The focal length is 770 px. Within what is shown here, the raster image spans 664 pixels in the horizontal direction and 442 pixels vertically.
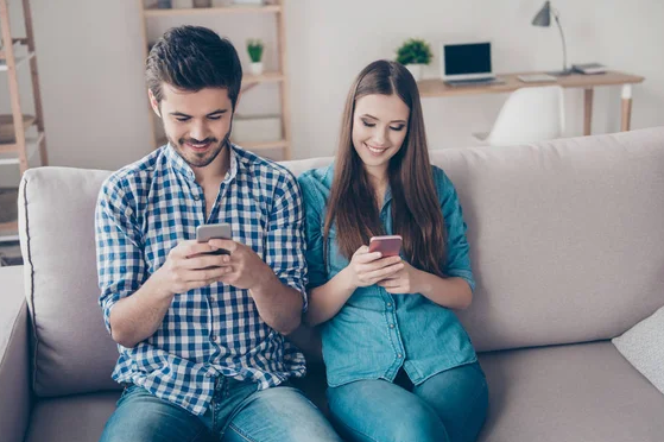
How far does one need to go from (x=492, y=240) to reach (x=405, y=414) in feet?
1.72

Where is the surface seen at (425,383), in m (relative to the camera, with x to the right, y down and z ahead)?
(0.18, 0.32, 1.52)

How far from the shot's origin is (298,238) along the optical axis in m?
1.57

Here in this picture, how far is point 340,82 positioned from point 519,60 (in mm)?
1053

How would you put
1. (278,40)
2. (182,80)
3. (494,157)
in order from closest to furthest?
(182,80) → (494,157) → (278,40)

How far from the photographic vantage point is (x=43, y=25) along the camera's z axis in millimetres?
3956

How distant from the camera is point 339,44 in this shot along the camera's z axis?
4305 millimetres

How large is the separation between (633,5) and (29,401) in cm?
407

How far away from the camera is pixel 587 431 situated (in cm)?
148

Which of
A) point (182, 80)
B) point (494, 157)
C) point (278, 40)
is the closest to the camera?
point (182, 80)

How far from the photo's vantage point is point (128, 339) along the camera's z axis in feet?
4.64

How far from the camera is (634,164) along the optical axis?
1.81 m

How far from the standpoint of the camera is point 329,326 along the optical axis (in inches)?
63.6

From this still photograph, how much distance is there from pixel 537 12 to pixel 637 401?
3.26m

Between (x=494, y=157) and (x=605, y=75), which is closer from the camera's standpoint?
(x=494, y=157)

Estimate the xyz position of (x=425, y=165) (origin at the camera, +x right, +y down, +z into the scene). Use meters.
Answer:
(0.20, -0.12, 1.64)

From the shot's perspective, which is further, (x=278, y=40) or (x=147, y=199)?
(x=278, y=40)

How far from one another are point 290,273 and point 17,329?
554 millimetres

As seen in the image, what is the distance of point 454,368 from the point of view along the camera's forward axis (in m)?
1.55

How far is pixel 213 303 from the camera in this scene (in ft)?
4.85

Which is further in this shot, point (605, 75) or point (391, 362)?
point (605, 75)

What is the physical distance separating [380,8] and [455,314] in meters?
2.90

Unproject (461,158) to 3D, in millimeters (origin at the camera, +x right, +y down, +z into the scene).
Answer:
(295, -142, 1772)
